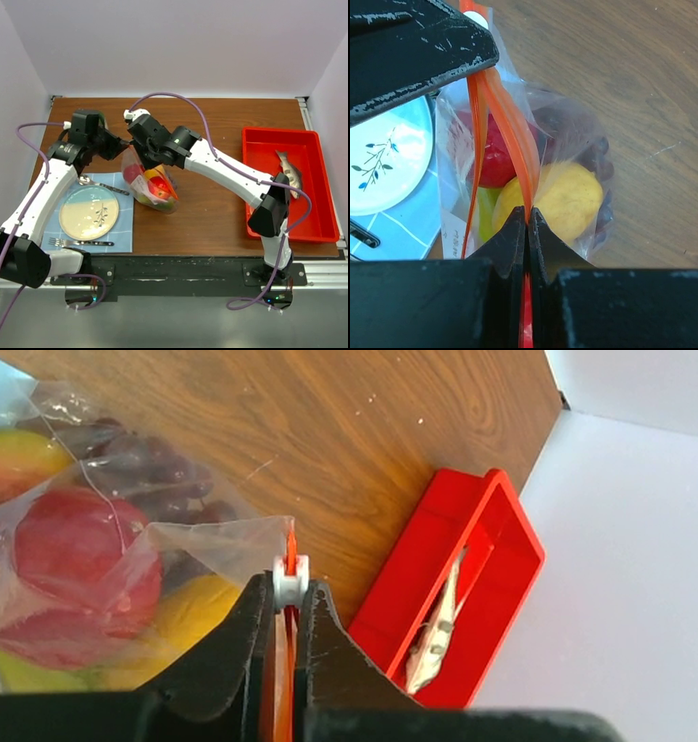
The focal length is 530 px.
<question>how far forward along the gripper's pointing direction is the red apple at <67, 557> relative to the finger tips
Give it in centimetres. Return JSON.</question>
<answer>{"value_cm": 3.9}</answer>
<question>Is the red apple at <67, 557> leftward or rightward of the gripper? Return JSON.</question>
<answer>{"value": "left"}</answer>
